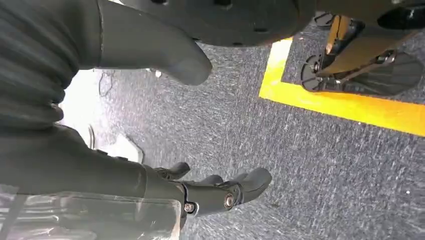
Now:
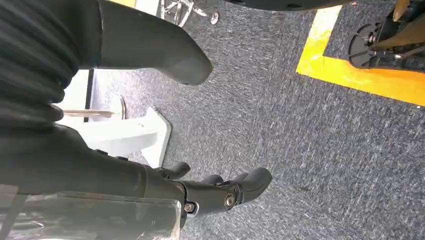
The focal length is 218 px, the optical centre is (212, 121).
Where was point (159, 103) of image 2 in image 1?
[130, 130]
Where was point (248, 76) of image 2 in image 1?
[216, 101]
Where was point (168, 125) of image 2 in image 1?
[140, 152]
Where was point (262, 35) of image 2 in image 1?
[227, 64]
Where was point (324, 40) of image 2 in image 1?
[281, 68]
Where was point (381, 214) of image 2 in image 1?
[342, 222]
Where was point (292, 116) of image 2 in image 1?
[259, 136]
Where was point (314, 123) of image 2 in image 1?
[279, 142]
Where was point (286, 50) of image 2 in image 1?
[249, 77]
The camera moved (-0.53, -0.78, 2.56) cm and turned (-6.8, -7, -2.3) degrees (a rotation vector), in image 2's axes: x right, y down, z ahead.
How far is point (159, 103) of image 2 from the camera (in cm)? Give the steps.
In image 1: (130, 130)
Lens distortion: small
Corrected for the turn = (130, 130) rotated by (6.8, 7, 2.3) degrees = (159, 102)
Disparity in y = 102 - 103 = -1 px, too small to triangulate
Depth by eye ≈ 113.2 cm
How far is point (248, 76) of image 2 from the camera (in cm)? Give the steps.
In image 1: (216, 101)
Lens distortion: small
Corrected for the turn = (216, 101) rotated by (6.8, 7, 2.3) degrees = (245, 75)
Disparity in x = 245 - 248 = -3 px, too small to triangulate
Depth by eye ≈ 68.9 cm
